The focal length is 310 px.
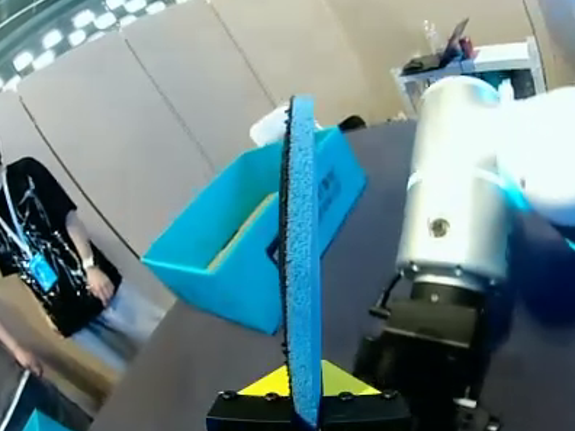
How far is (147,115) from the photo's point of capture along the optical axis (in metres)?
1.697

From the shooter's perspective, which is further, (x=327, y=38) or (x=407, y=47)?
(x=327, y=38)

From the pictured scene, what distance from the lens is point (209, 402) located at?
14.86 inches

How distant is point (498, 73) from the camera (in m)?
1.072

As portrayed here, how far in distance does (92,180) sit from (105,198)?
0.421 ft

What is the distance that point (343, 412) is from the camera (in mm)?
73

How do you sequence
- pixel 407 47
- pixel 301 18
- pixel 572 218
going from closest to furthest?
pixel 572 218, pixel 407 47, pixel 301 18

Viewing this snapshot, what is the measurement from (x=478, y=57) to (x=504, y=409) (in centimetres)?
156.9

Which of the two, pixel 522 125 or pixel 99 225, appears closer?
pixel 522 125

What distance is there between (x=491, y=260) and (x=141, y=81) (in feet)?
6.628

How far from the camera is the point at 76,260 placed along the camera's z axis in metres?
0.977

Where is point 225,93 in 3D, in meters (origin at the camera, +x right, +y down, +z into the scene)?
(-0.457, -0.893, 2.091)

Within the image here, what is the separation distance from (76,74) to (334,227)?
177.7cm

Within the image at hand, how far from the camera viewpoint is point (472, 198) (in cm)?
19.4

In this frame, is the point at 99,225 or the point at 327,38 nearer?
the point at 99,225

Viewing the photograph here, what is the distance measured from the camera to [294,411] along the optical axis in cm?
7.6

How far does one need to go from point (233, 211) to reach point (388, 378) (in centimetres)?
59.5

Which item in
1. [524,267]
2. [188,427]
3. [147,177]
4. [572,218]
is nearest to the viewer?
[572,218]

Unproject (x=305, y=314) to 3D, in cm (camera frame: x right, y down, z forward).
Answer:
(0.5, 2.8, 8.3)

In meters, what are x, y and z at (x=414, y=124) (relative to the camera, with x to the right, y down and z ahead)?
(0.333, -0.251, 0.747)

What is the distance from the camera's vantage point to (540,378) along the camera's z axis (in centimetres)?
18.5

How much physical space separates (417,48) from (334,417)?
2325 millimetres

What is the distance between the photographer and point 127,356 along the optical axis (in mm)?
1105
